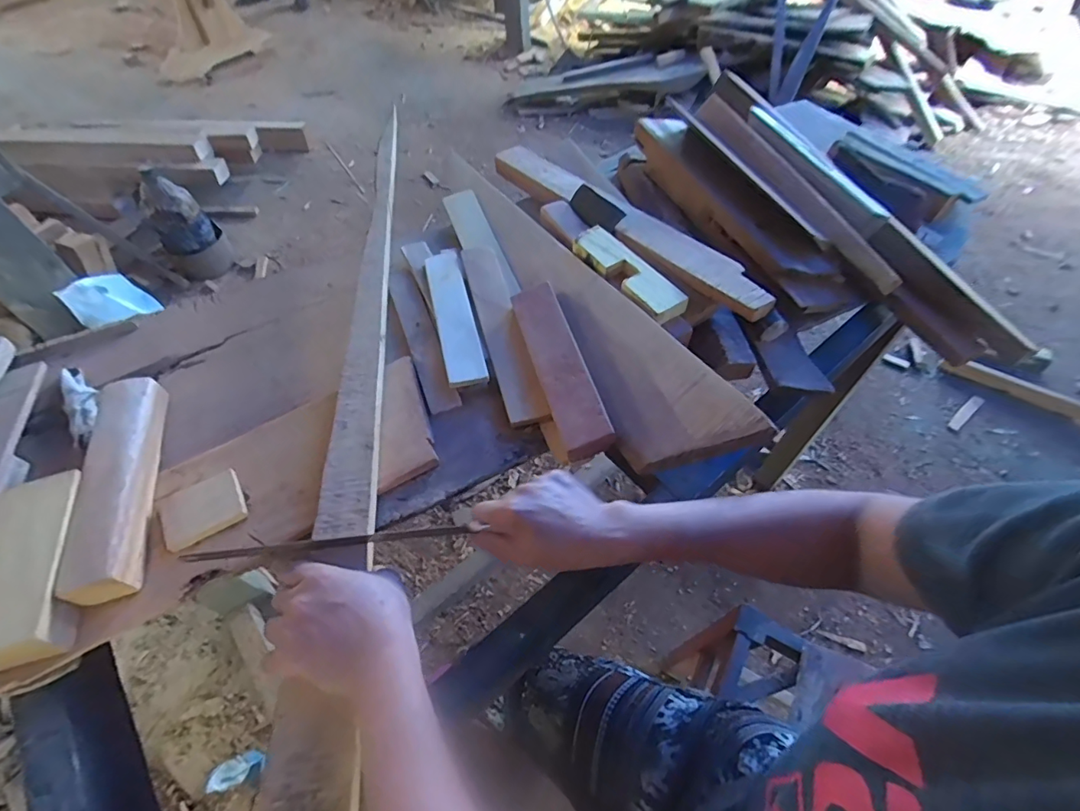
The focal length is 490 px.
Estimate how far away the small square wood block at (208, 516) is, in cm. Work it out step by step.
Edges: (161, 529), (243, 492)
Physical size ≈ 8.2 cm
Apparent size = √((243 - 161)² + (529 - 492)²) = 90 px
Distance = focal length × physical size / apparent size = 490 × 8.2 / 90 = 44.6 cm
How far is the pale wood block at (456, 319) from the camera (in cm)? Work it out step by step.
Edges: (438, 253), (471, 385)
Physical size ≈ 16.2 cm
Apparent size = √((471 - 438)² + (385 - 253)²) = 136 px
Distance = focal length × physical size / apparent size = 490 × 16.2 / 136 = 58.4 cm
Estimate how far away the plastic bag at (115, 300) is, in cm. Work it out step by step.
Edges: (53, 293), (163, 308)
Physical size ≈ 31.4 cm
Apparent size = √((163 - 53)² + (308 - 293)²) = 111 px
Distance = focal length × physical size / apparent size = 490 × 31.4 / 111 = 138.6 cm
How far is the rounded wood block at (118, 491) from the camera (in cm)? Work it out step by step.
Edges: (146, 377), (94, 606)
Physical size ≈ 21.9 cm
Apparent size = √((146 - 94)² + (606 - 377)²) = 235 px
Distance = focal length × physical size / apparent size = 490 × 21.9 / 235 = 45.7 cm
